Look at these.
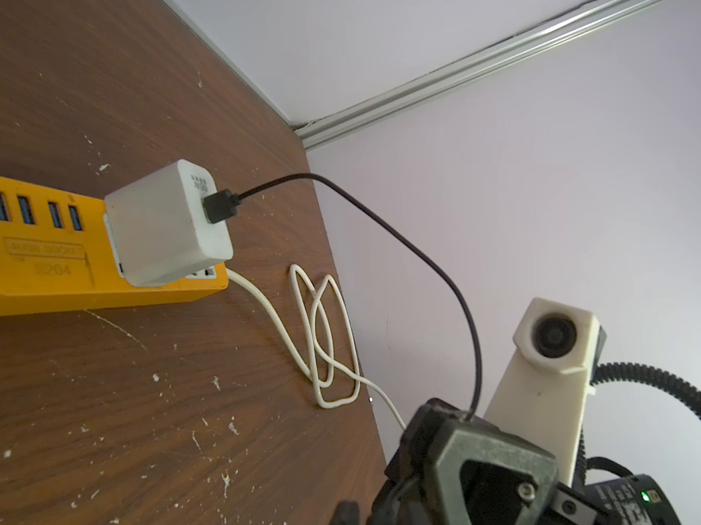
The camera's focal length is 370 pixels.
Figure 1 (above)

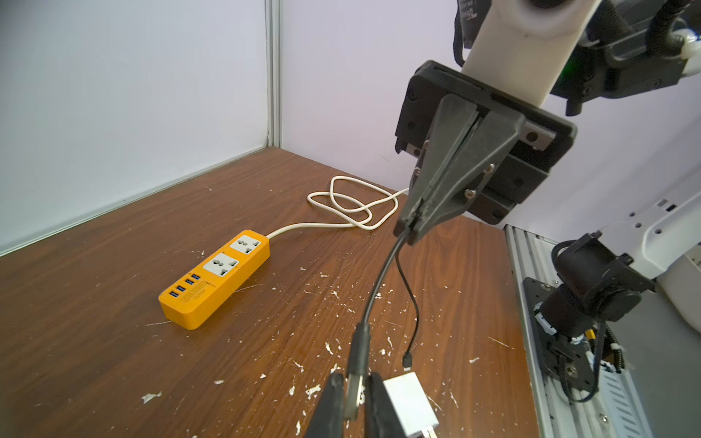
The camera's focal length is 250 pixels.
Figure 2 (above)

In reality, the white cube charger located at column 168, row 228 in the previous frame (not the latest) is 5.4 centimeters wide.
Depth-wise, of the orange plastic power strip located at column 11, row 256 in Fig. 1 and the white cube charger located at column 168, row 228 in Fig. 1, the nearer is the orange plastic power strip.
